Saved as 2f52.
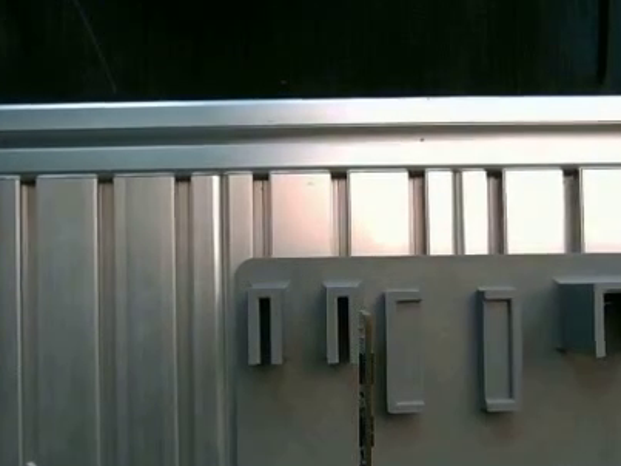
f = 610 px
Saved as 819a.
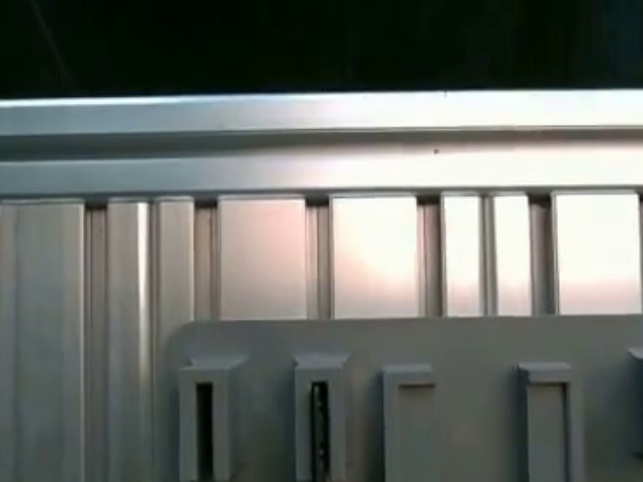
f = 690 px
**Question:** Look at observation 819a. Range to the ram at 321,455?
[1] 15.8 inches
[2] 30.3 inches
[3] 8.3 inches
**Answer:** [3]

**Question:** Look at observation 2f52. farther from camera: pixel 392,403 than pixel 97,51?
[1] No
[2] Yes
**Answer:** [1]

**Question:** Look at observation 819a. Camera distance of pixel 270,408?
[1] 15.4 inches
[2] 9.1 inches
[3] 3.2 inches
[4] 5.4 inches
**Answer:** [2]

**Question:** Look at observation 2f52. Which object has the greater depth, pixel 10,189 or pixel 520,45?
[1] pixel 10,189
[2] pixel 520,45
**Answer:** [2]

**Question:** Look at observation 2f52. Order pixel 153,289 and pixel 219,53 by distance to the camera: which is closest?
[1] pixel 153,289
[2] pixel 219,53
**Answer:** [1]

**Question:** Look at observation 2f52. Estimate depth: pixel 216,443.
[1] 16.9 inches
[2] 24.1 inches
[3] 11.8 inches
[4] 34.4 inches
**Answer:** [3]

